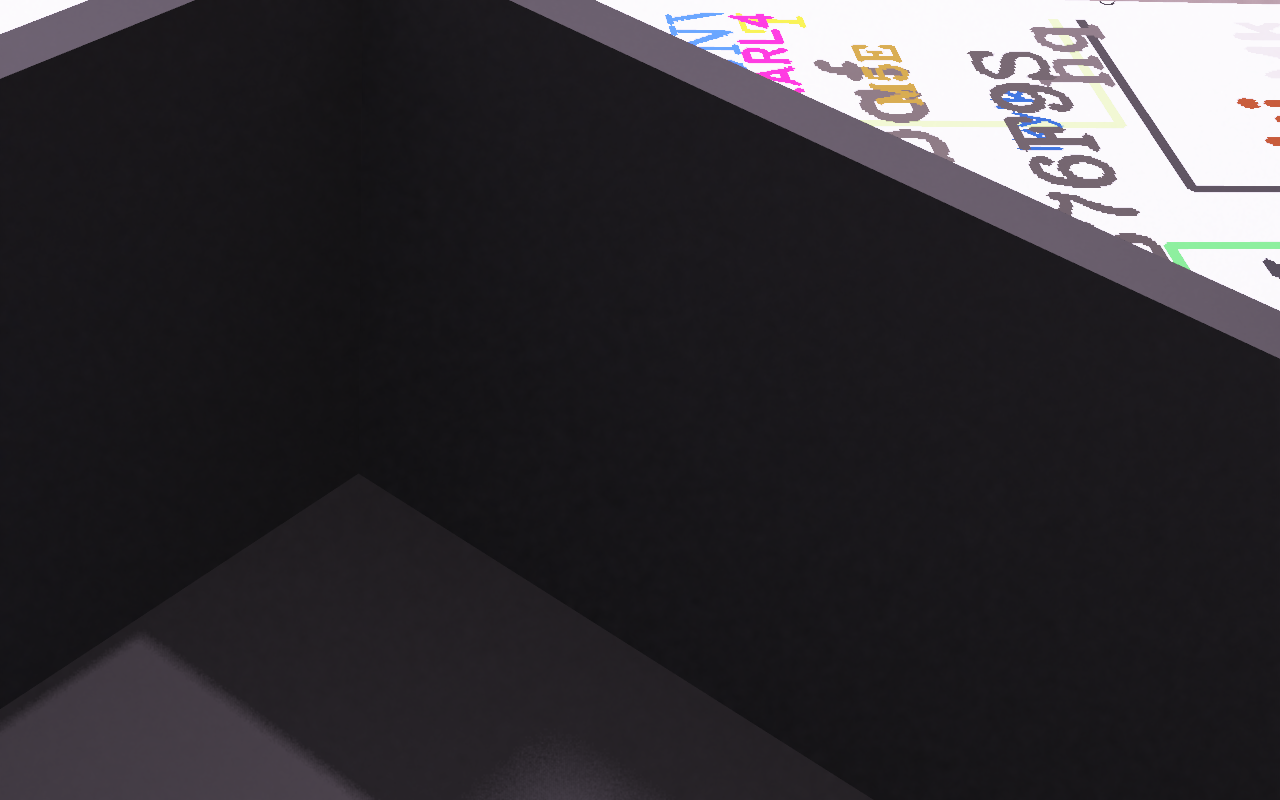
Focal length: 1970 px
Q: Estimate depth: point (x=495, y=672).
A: 14.0 in
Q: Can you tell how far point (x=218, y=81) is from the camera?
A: 12.2 in
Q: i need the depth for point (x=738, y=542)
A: 13.1 in
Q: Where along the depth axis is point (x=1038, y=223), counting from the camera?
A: 10.7 in
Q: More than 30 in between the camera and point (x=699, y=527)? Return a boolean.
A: False
